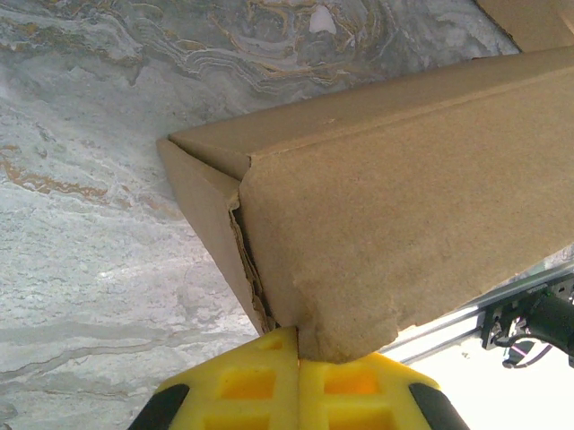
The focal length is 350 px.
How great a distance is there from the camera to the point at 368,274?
78mm

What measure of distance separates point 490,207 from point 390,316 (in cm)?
4.7

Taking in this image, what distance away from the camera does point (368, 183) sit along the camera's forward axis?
0.090 meters

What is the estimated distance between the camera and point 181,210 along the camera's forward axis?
0.226 m

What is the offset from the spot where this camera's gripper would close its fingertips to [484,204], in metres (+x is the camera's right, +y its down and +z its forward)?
(0.052, -0.038, 0.004)

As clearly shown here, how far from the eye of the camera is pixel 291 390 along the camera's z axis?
6.1cm

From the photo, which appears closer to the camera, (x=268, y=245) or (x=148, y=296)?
(x=268, y=245)

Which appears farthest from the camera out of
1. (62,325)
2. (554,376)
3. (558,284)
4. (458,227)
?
(554,376)

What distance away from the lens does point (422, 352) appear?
0.417 metres

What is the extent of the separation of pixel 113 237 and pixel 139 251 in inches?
0.74

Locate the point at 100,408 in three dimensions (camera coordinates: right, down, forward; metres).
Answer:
(-0.141, 0.142, 0.257)

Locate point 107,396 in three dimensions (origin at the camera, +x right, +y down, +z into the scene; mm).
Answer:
(-136, 133, 256)

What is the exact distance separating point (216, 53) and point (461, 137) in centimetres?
17.0

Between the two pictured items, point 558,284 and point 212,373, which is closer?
point 212,373

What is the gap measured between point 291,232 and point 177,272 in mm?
194

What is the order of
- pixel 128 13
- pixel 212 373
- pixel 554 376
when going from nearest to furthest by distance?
1. pixel 212 373
2. pixel 128 13
3. pixel 554 376

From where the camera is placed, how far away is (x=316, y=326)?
7.3 centimetres

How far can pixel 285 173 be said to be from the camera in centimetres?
8.8

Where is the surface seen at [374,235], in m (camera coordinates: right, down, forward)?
(0.020, 0.005, 0.083)

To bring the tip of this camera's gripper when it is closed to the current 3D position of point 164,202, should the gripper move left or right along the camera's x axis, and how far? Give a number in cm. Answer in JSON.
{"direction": "left", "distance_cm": 8.6}

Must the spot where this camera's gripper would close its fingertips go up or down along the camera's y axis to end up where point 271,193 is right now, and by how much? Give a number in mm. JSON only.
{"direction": "up", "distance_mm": 40}

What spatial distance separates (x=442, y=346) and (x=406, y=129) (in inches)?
16.09

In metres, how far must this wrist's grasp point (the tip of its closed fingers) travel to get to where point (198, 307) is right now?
0.192

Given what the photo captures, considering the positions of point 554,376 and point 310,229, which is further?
point 554,376

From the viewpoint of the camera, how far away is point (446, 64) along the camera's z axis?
303 mm

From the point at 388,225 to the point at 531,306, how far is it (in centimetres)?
51.5

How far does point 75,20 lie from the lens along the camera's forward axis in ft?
0.606
